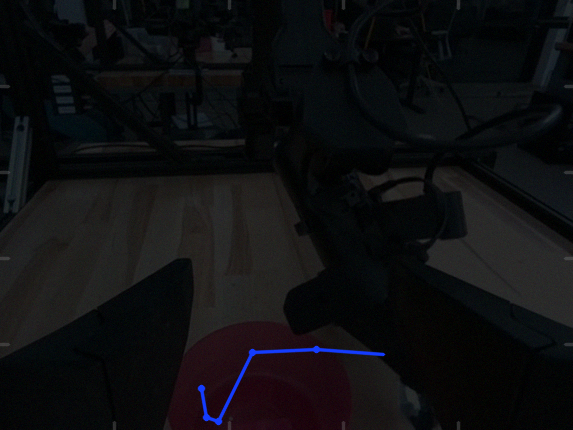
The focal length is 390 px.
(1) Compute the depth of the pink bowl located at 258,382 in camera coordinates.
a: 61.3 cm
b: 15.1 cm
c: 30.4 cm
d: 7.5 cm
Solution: c: 30.4 cm
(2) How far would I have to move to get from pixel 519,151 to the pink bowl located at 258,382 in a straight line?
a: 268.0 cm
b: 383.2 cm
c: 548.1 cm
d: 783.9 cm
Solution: b: 383.2 cm
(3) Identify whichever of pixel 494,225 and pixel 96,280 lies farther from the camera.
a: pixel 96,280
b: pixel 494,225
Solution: b: pixel 494,225
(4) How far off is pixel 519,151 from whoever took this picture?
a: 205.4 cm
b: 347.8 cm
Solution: b: 347.8 cm
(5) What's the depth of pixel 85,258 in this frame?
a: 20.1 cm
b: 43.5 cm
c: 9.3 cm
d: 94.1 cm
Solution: b: 43.5 cm
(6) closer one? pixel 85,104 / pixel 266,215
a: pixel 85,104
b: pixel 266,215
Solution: b: pixel 266,215
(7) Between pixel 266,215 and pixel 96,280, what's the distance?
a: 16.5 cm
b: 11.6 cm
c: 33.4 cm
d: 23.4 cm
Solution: d: 23.4 cm
